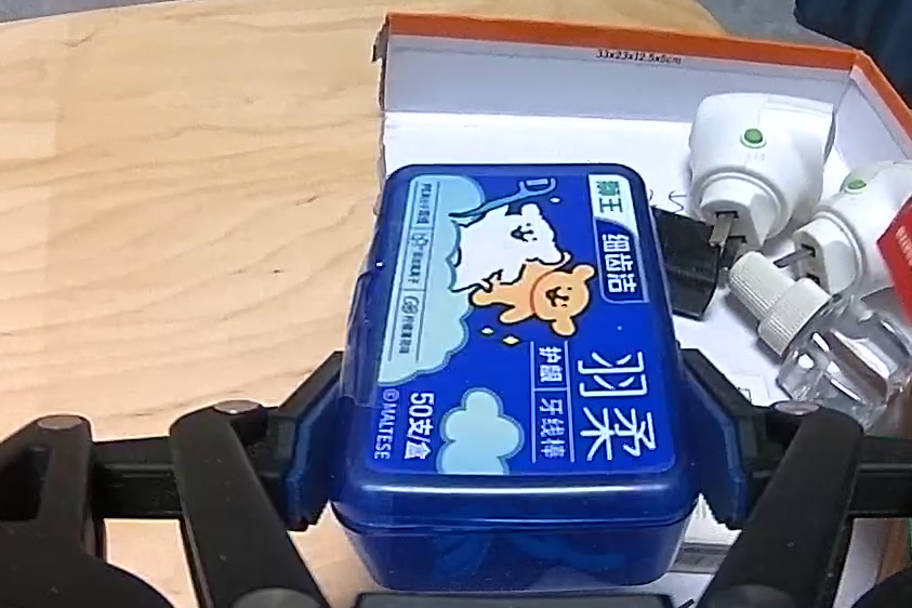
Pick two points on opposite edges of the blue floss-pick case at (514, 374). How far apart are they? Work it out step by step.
Actual size ≈ 5.8 cm
Endpoints: (342, 374), (678, 374)
Apparent size = 678 - 342 = 336 px
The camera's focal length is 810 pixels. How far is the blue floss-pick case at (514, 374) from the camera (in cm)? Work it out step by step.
Distance from the camera = focal length * actual size / apparent size = 810 * 5.8 / 336 = 14.0 cm
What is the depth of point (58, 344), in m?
0.228
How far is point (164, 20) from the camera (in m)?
0.368
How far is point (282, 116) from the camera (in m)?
0.328
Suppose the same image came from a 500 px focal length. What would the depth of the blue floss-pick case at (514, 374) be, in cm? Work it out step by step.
Distance from the camera = focal length * actual size / apparent size = 500 * 5.8 / 336 = 8.6 cm
